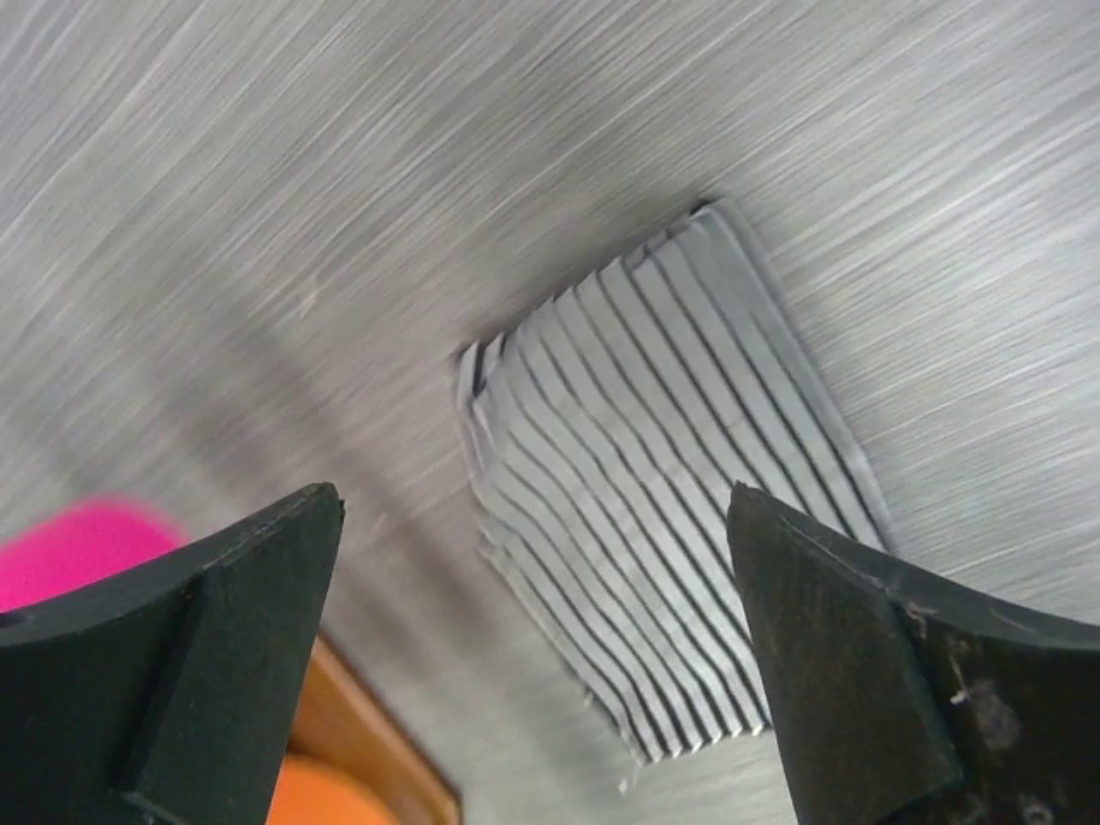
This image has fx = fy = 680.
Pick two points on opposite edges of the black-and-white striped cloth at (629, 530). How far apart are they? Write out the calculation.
Real span ≈ 16.7 cm
Edge pixels: (519, 597), (834, 407)
Span in the image = √((834 - 519)² + (597 - 407)²) = 368 px
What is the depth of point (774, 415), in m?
0.267
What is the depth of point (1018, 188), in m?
0.220
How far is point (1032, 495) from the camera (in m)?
0.256
